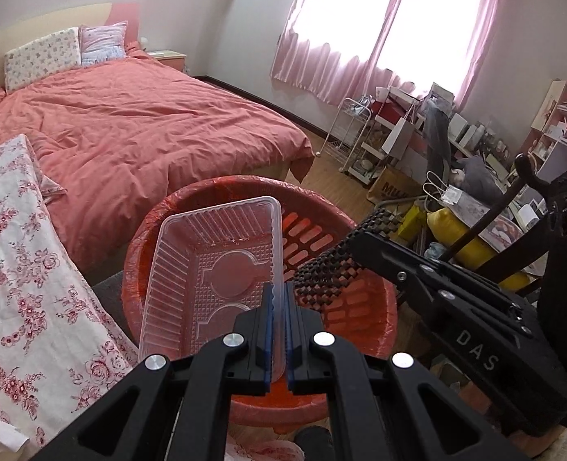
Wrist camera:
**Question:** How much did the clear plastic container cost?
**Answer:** I can't tell what it cost from the photo.

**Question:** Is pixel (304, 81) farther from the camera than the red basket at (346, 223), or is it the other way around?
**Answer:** Pixel (304, 81).

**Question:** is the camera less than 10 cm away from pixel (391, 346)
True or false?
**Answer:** False.

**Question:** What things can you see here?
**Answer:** I can see a bed with pillows, floral fabric, a large basket, a clear plastic container, a window with curtains, a cluttered cart, and part of a black gripper.

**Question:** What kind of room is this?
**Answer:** It looks like a bedroom with a wooden floor.

